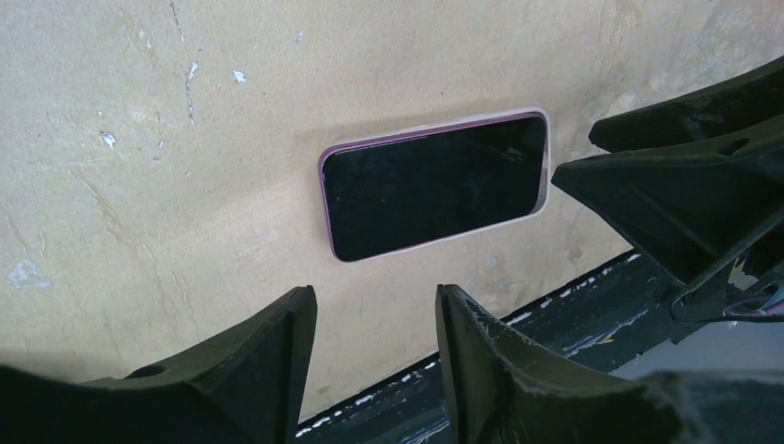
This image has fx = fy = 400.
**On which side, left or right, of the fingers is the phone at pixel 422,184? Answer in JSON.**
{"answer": "right"}

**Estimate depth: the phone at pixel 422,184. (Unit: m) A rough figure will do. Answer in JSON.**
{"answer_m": 0.23}

